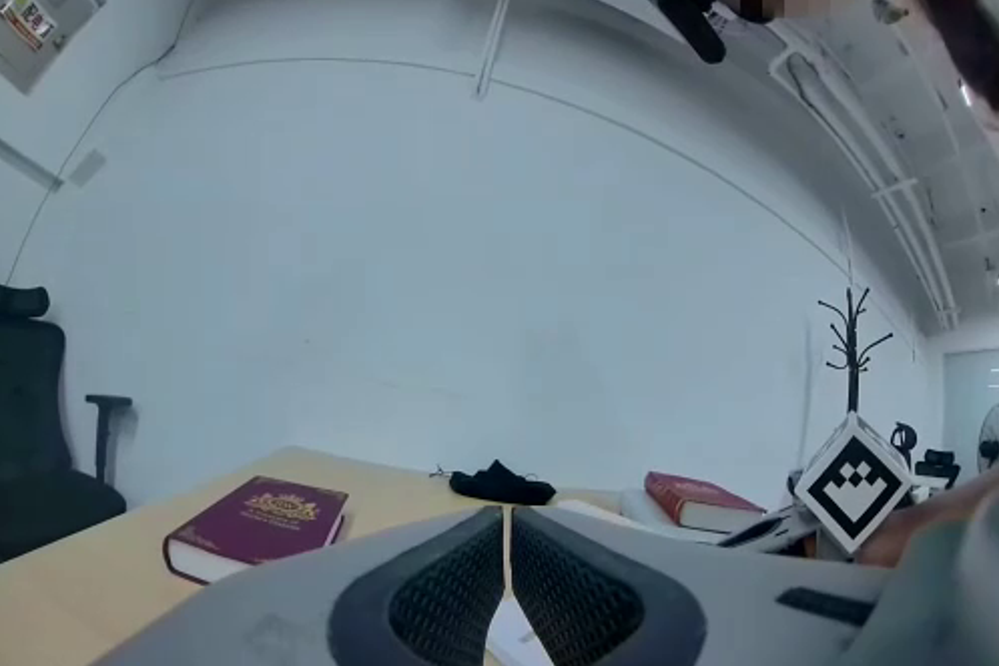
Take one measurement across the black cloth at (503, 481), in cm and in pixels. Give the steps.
True span ≈ 25.6 cm
Edges: (452, 473), (553, 490)
Span in pixels = sqrt((553 - 452)^2 + (490 - 473)^2) = 102 px
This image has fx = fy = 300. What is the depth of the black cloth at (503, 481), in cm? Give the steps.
Distance from the camera = focal length * true span / span in pixels = 300 * 25.6 / 102 = 75.3 cm
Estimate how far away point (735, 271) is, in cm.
105.0
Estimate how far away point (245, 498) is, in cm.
30.1
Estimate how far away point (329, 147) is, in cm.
77.0
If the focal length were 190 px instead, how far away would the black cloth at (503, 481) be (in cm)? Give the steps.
Distance from the camera = focal length * true span / span in pixels = 190 * 25.6 / 102 = 47.7 cm
